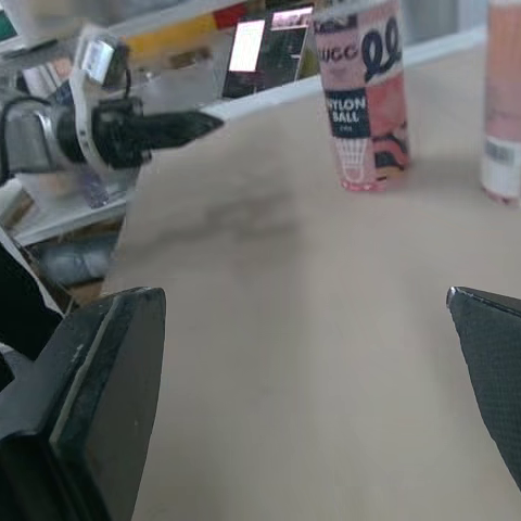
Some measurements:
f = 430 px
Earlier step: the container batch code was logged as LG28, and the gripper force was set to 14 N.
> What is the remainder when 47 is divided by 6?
The remainder is 5.
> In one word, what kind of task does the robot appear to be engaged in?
Manipulation
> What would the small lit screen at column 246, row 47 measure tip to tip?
approximately 116 millimeters
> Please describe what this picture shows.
An open dark gripper faces a beige tabletop with two pink cylindrical containers near the far edge, while another robotic gripper and a cluttered background are visible at the upper left.
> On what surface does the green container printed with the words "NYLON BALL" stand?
The container is pink, not green; it stands on a beige tabletop.
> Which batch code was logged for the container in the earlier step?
LG28
